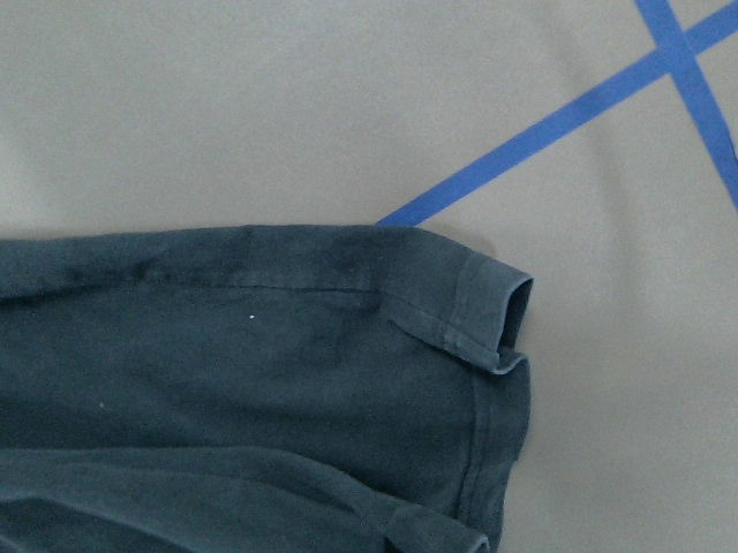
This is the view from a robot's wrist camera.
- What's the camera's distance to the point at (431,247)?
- Roughly 0.217 m
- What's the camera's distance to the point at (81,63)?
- Roughly 0.218 m
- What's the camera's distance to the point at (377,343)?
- Roughly 0.225 m
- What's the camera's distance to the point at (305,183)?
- Roughly 0.220 m
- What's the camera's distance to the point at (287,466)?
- Roughly 0.221 m
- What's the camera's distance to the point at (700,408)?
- Roughly 0.226 m
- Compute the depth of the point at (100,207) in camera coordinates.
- Roughly 0.231 m
